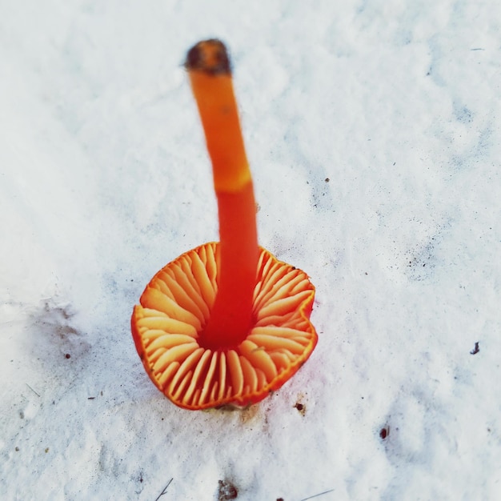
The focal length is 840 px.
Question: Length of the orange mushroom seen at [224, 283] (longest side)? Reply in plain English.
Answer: Judging from the image, the orange mushroom seen at [224, 283] is about 5.2 cm long.

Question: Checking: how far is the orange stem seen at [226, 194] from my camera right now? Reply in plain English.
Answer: Seen from the camera, the orange stem seen at [226, 194] lies at a depth of 10.8 cm.

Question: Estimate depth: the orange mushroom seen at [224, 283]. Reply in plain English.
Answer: Along the camera's viewing axis, the orange mushroom seen at [224, 283] is 12.0 cm out.

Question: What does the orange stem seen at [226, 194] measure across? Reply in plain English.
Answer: The width of the orange stem seen at [226, 194] is 0.5 cm.

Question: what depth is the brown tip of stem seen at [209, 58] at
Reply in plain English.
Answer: The distance from the camera to the brown tip of stem seen at [209, 58] is 9.8 cm.

